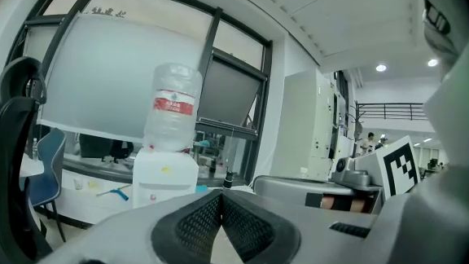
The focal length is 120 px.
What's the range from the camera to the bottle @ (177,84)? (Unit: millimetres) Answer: 545 mm.
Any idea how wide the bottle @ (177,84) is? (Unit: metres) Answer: 0.221 m.
